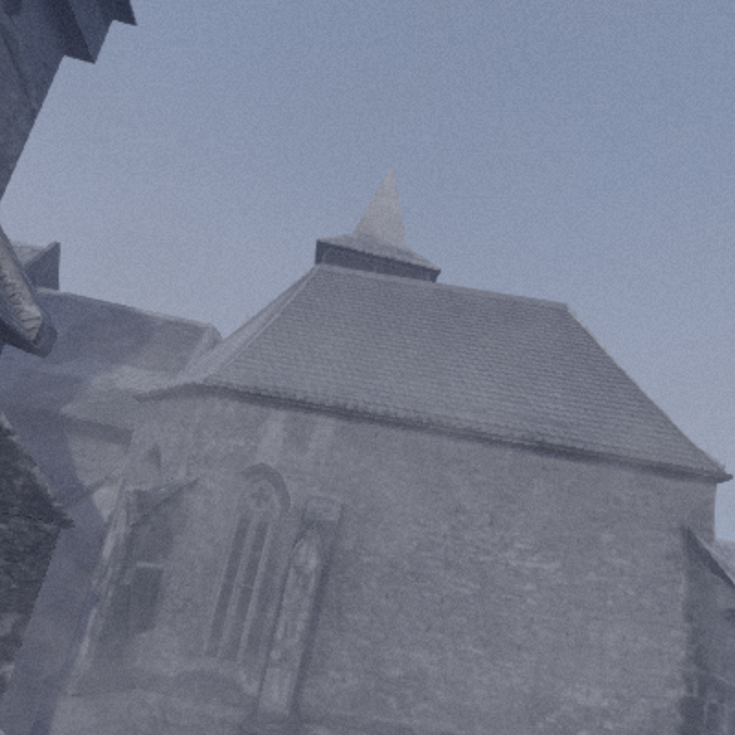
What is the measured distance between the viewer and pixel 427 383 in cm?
1231

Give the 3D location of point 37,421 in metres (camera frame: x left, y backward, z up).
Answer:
(8.63, -16.19, -1.51)

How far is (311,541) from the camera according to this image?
9.58 m

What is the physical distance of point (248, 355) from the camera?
504 inches

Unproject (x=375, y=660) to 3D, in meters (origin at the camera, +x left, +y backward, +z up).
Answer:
(-0.17, -9.97, -5.14)

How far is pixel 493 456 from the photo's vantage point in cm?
1097

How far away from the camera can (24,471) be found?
298 inches

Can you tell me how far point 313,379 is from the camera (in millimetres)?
12213

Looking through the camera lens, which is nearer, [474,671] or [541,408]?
[474,671]

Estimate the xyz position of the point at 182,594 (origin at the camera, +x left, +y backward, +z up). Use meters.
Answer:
(3.28, -10.63, -4.12)

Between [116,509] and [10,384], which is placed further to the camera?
[10,384]

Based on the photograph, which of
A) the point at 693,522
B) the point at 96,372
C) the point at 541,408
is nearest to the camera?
the point at 693,522

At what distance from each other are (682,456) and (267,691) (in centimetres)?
842

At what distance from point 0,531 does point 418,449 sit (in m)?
6.61

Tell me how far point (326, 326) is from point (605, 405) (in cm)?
649

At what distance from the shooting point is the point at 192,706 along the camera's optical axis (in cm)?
983

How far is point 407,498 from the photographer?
10.9 meters

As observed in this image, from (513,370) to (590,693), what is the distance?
650cm

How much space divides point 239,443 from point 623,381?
837cm

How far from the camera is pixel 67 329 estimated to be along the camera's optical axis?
19301 millimetres

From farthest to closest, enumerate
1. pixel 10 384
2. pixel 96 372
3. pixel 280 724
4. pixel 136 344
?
pixel 136 344, pixel 96 372, pixel 10 384, pixel 280 724

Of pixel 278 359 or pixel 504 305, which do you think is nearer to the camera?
pixel 278 359

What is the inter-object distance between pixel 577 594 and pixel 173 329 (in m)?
15.6
